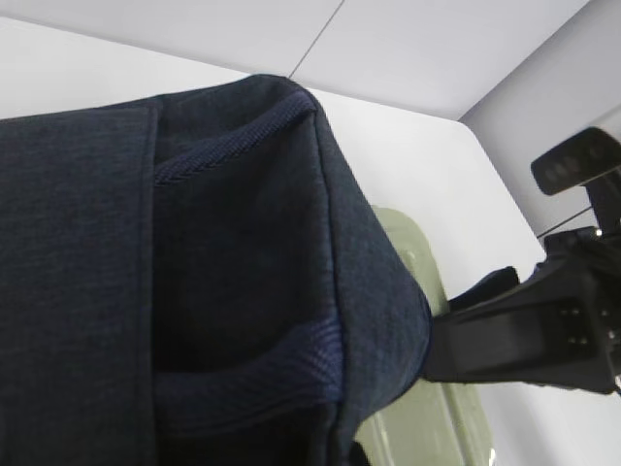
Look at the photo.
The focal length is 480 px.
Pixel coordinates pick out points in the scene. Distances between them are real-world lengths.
Going straight from pixel (531, 73) to pixel (607, 47) covers 4.5 inches.
Pixel (615, 36) has a depth from the camera of 26.2 inches.
From where the picture was taken, pixel (531, 73) is about 30.3 inches away.
The z-distance from the camera to pixel (607, 47) is 26.6 inches.
The actual distance between pixel (534, 96) and pixel (336, 61) is close to 14.1 inches.
The depth of pixel (153, 68) is 19.0 inches.
From pixel (153, 68) to pixel (565, 40) it is 23.7 inches.
